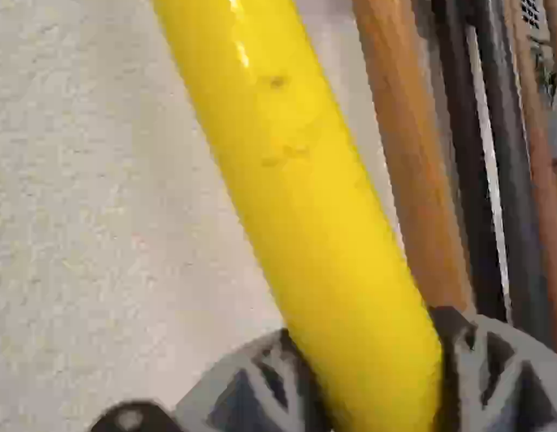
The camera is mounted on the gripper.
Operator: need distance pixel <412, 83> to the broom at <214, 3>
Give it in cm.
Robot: approx. 21.0 centimeters
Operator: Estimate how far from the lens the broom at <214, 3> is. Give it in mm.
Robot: approx. 97 millimeters
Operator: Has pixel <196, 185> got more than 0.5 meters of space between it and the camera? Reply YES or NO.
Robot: NO
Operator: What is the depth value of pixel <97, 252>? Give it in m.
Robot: approx. 0.204 meters
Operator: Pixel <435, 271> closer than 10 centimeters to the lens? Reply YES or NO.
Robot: NO
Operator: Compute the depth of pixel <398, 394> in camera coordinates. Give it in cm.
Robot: approx. 9.8 centimeters
